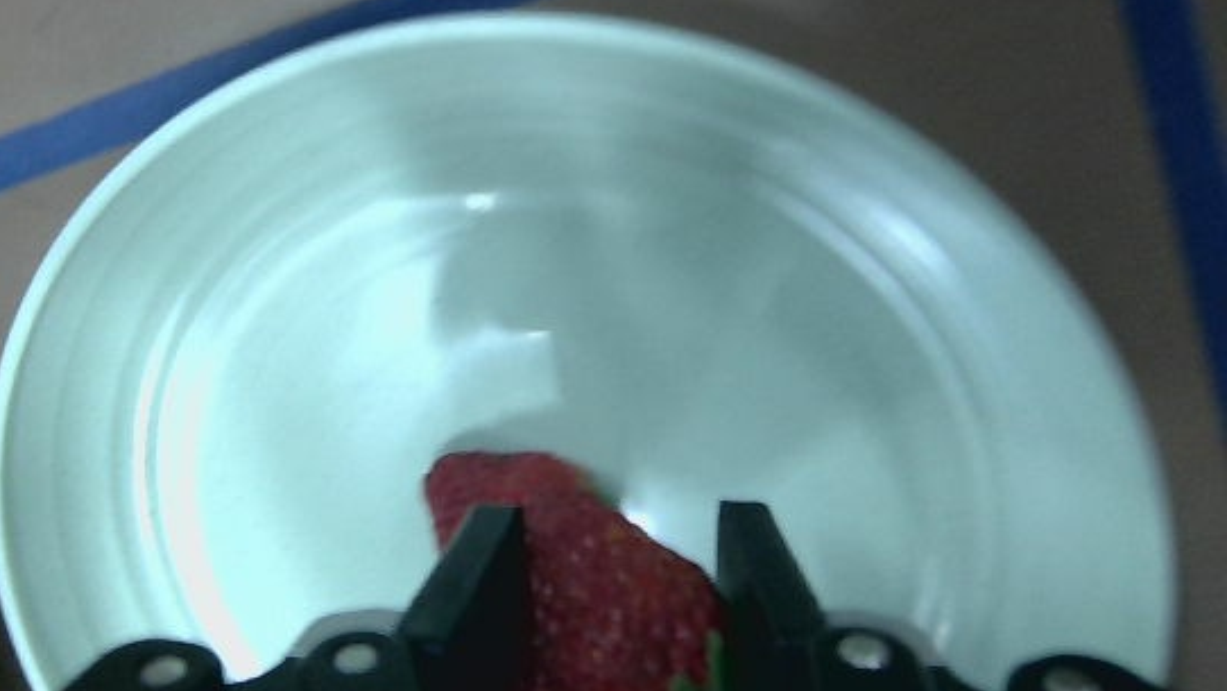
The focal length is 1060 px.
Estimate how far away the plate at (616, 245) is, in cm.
17.4
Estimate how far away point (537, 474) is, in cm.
17.7
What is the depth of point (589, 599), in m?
0.133
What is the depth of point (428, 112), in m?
0.171
